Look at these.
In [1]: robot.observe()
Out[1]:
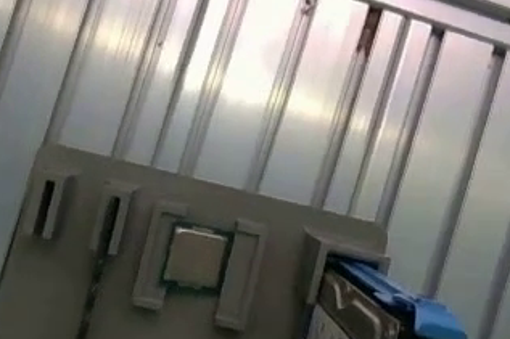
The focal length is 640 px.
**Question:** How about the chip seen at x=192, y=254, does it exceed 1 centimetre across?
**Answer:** yes

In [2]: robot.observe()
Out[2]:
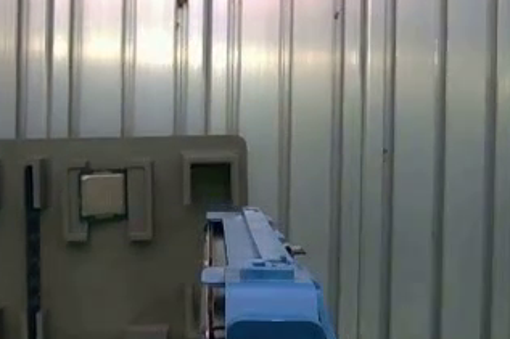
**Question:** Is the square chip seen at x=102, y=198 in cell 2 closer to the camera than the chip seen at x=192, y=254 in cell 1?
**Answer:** no

